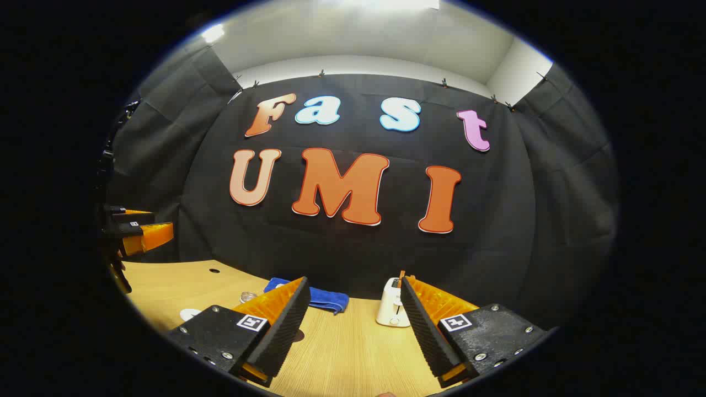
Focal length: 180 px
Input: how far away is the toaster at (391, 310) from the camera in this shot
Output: It's 40.1 centimeters away.
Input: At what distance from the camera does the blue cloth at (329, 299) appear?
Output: Depth: 53.5 centimeters.
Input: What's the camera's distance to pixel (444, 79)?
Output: Around 69.4 centimeters.
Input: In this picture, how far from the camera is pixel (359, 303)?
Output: Somewhere near 58.1 centimeters.
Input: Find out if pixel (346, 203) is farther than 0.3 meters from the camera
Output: yes
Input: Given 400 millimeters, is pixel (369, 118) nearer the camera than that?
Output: no
